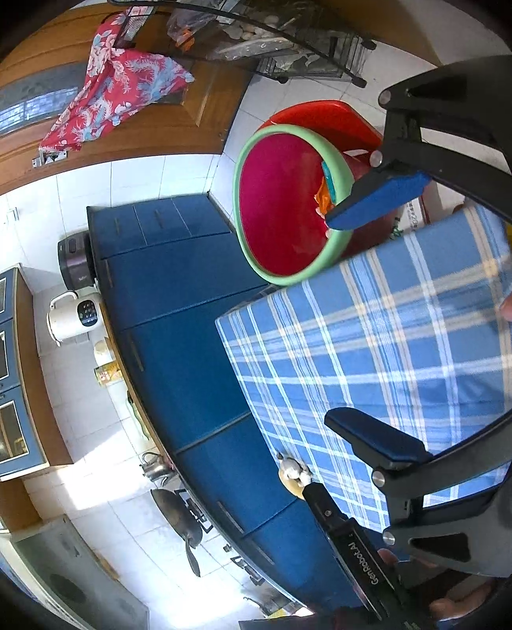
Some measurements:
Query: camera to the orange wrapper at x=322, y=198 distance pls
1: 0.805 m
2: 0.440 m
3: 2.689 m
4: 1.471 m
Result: 2
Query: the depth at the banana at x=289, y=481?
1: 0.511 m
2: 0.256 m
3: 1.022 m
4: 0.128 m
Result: 1
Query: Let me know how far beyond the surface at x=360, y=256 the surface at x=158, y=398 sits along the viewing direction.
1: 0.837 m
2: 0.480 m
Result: 2
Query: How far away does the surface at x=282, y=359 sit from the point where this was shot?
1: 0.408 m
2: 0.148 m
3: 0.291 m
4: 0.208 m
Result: 1
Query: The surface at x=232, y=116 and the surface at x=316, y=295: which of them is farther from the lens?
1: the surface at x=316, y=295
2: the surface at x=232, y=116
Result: 2
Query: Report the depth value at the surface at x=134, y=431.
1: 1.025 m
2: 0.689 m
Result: 1
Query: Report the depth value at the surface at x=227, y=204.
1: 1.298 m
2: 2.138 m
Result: 1
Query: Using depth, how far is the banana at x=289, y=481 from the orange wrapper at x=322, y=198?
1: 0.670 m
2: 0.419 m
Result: 1
